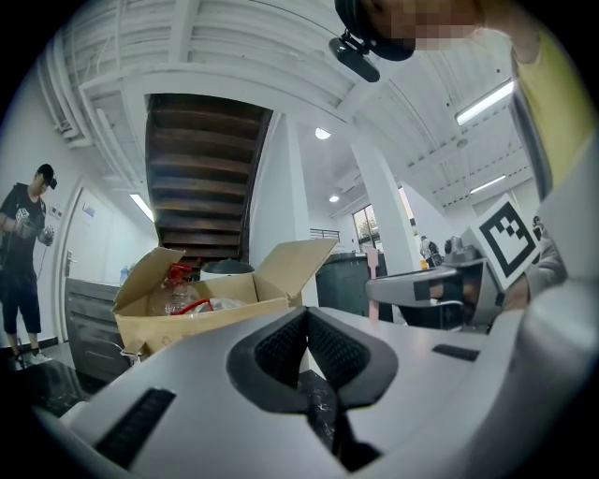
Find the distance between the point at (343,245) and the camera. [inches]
221.3 inches

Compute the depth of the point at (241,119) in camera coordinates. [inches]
43.7 inches

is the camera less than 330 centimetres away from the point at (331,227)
no

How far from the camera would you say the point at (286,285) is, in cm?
46.6 centimetres

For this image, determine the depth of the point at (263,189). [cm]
156.0 centimetres

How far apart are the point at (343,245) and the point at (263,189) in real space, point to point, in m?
4.681 metres

